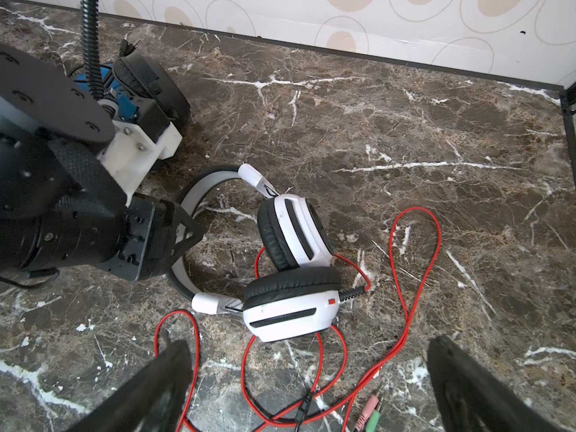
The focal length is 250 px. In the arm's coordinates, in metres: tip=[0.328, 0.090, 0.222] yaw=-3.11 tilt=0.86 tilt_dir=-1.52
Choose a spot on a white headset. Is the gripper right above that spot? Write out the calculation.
White headset: at (287, 309)
Where the gripper would land: (311, 333)
Error right in the image: about -0.020 m
Error up in the image: about 0.019 m
Image right, in the arm's axes = (cos(yaw), sin(yaw)) = (cos(-3.11), sin(-3.11)) = (-1.000, -0.032)
Image up, in the arm's axes = (-sin(yaw), cos(yaw)) = (0.032, -1.000)
Move = error right * image right + error up * image up = -0.020 * (-1.000, -0.032) + 0.019 * (0.032, -1.000) = (0.021, -0.018) m
Goal = tip + move = (0.328, 0.090) + (0.021, -0.018) = (0.349, 0.072) m
Length of the move = sqrt(0.021^2 + (-0.018)^2) = 0.028 m
Lined up (within 0.02 m)? 0.028 >= 0.02, so no
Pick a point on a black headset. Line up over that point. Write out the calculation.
Black headset: at (147, 78)
Where the gripper would land: (311, 333)
Error right in the image: about -0.202 m
Error up in the image: about 0.271 m
Image right, in the arm's axes = (cos(yaw), sin(yaw)) = (cos(-3.11), sin(-3.11)) = (-1.000, -0.032)
Image up, in the arm's axes = (-sin(yaw), cos(yaw)) = (0.032, -1.000)
Move = error right * image right + error up * image up = -0.202 * (-1.000, -0.032) + 0.271 * (0.032, -1.000) = (0.211, -0.265) m
Goal = tip + move = (0.328, 0.090) + (0.211, -0.265) = (0.539, -0.175) m
Length of the move = sqrt(0.211^2 + (-0.265)^2) = 0.339 m
Lined up to begin with (within 0.02 m)? 0.339 >= 0.02, so no
